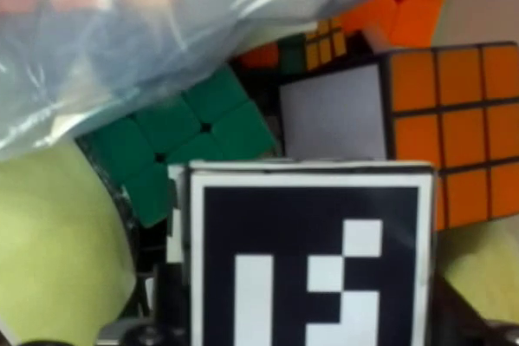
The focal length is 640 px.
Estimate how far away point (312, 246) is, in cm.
14.3
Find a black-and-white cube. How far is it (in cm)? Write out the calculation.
Pixel: (306, 231)
Opposite edges: (190, 283), (428, 283)
Size in pixels = 428 - 190 = 238 px
Real size ≈ 5.4 cm
Depth = focal length * real size / size in pixels = 640 * 5.4 / 238 = 14.5 cm
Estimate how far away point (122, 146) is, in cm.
21.4
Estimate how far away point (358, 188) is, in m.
0.14
